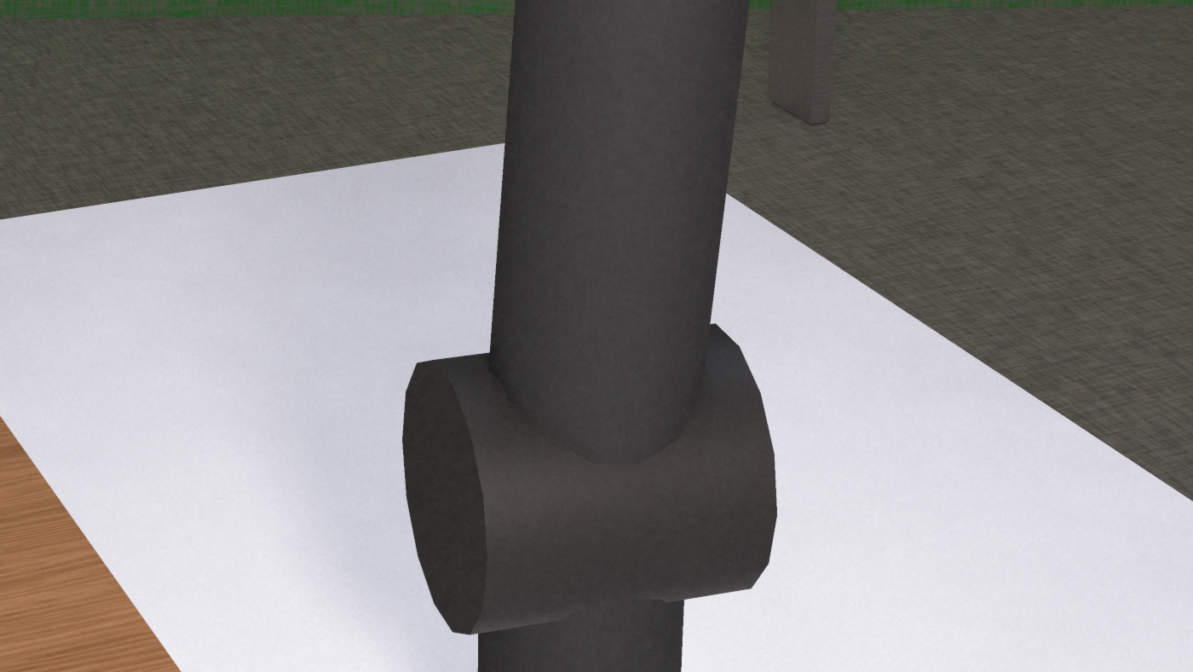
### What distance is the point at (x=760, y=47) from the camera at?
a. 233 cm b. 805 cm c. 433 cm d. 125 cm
c

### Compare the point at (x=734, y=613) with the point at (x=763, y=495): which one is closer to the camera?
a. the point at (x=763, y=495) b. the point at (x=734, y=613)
a

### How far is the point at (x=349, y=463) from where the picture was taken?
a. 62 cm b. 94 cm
b

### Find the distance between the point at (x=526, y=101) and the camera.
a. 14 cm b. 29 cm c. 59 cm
c

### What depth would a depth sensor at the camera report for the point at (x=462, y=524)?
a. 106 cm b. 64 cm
b

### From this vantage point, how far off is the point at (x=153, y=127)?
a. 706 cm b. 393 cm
b

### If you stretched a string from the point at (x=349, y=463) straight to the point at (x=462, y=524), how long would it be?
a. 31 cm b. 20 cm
a

